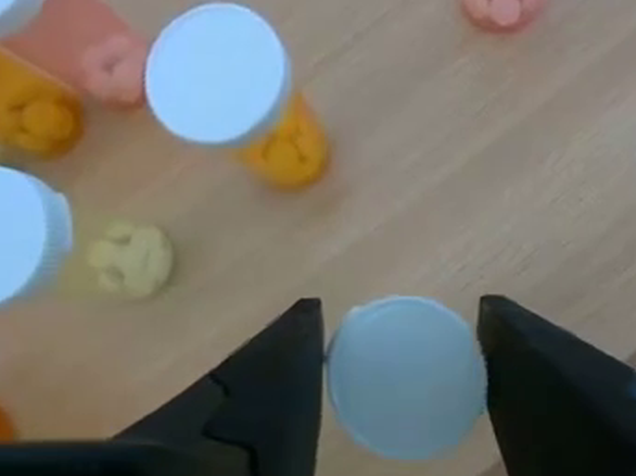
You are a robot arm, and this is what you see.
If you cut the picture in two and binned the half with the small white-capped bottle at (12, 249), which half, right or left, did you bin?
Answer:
left
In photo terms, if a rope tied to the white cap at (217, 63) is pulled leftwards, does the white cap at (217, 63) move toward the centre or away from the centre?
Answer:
away from the centre
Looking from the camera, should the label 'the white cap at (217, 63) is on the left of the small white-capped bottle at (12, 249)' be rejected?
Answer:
yes
